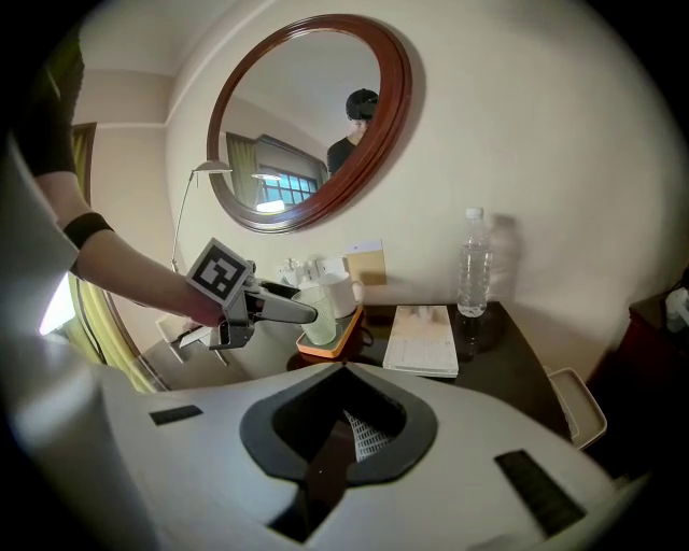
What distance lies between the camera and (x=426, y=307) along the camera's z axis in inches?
13.51

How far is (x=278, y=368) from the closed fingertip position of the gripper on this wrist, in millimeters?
245

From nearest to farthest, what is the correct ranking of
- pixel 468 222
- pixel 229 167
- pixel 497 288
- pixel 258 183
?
pixel 468 222 → pixel 497 288 → pixel 229 167 → pixel 258 183

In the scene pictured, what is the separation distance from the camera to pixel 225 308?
0.172 metres

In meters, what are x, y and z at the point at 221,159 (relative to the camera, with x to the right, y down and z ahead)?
(-0.515, -0.491, 0.471)

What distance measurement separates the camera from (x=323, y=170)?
1.168 ft

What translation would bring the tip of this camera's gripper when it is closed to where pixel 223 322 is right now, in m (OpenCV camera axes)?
(-0.170, 0.008, 0.088)

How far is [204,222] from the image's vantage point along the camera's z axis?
65.1cm

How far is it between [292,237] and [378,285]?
11.65 inches

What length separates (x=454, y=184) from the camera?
27.6 centimetres

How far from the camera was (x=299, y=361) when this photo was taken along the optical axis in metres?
0.291

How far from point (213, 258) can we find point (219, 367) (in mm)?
295

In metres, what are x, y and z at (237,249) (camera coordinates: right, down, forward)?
(-0.465, -0.130, 0.602)

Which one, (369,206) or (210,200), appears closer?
(369,206)

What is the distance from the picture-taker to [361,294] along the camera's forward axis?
45.6 cm

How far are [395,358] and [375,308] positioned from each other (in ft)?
0.622

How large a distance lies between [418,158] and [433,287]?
30.0 cm

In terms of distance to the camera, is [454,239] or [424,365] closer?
[424,365]

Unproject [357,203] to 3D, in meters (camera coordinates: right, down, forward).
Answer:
(0.025, -0.184, 0.370)

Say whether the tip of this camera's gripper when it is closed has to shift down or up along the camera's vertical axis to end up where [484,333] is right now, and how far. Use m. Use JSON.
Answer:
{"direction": "down", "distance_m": 0.047}

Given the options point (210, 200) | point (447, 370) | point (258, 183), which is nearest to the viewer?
point (447, 370)

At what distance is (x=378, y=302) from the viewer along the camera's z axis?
44.5cm

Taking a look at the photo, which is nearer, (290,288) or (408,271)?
(290,288)

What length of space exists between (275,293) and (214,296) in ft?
0.450

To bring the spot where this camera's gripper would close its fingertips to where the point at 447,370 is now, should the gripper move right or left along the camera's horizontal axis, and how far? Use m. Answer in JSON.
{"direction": "right", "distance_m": 0.150}

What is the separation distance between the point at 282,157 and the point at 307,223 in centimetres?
22.2

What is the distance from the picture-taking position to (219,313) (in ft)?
0.606
